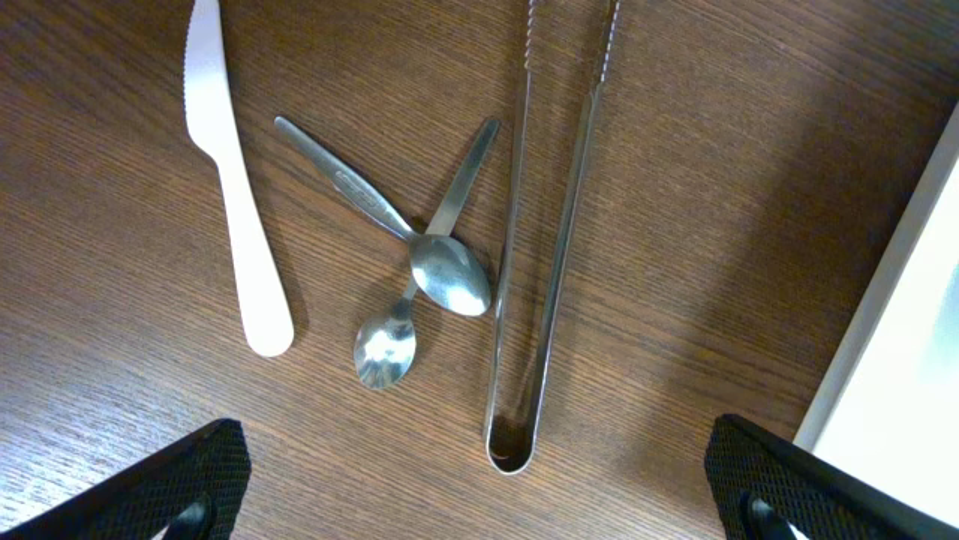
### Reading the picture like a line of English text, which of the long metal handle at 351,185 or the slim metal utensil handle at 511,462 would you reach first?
The long metal handle.

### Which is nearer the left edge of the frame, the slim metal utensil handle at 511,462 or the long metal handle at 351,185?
The long metal handle.

